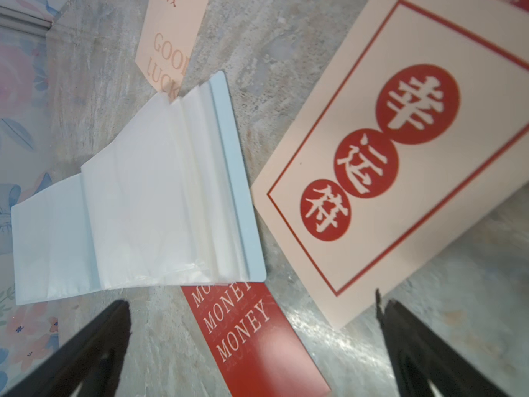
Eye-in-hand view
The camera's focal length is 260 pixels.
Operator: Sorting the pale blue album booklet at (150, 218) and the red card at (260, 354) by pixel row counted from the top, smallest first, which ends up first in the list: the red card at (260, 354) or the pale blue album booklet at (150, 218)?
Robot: The pale blue album booklet
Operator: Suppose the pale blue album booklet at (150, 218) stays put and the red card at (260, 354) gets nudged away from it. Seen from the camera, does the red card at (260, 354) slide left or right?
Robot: Right
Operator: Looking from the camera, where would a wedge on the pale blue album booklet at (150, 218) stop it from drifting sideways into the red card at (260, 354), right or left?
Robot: Right
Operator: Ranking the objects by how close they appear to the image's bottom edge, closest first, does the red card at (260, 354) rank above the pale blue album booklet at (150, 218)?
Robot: Yes
